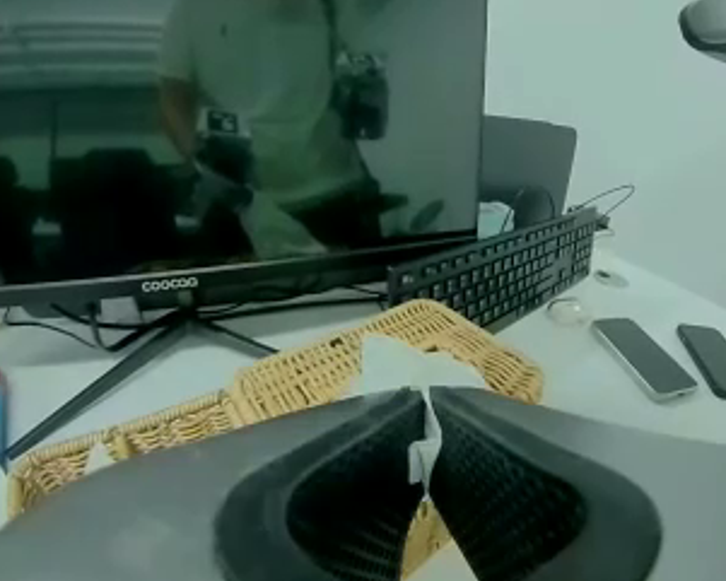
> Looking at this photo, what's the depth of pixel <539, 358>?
38.5 cm
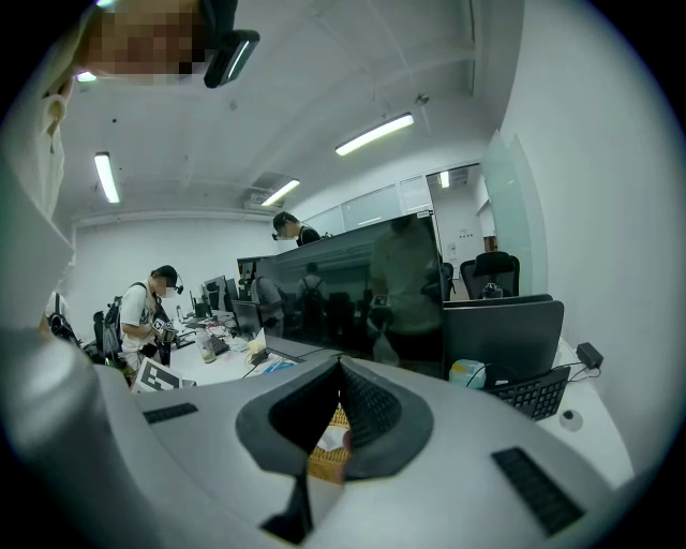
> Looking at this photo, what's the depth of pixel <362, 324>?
34.4 cm
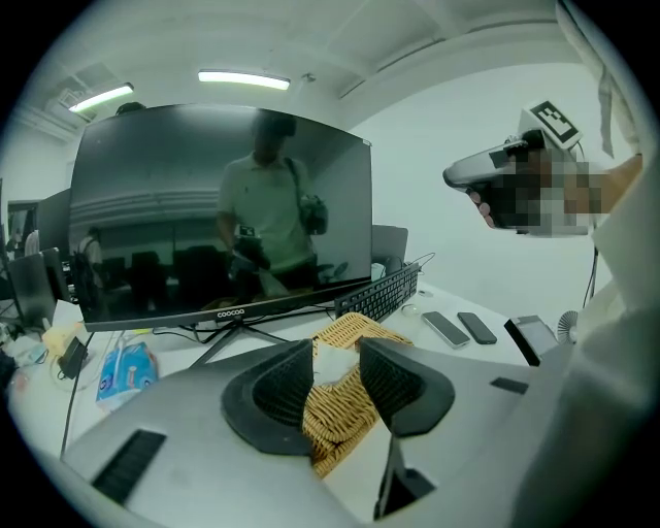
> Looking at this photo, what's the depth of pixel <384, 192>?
164.5 cm
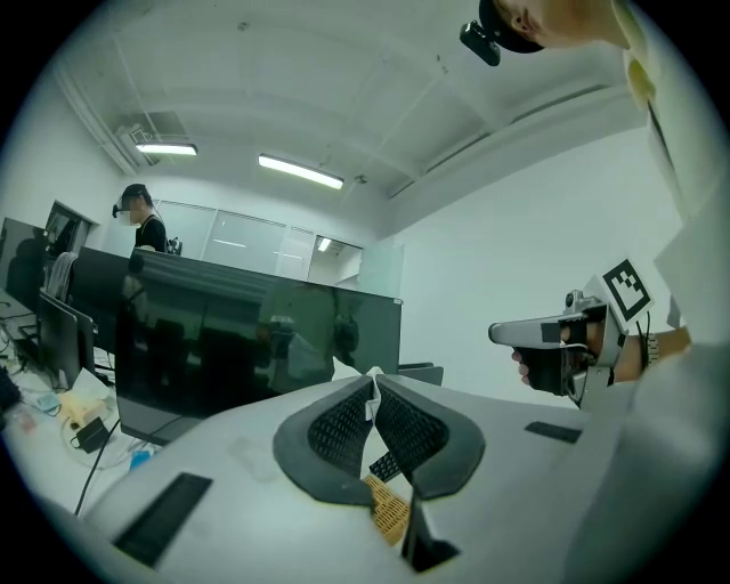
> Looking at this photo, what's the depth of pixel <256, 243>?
231.8 cm
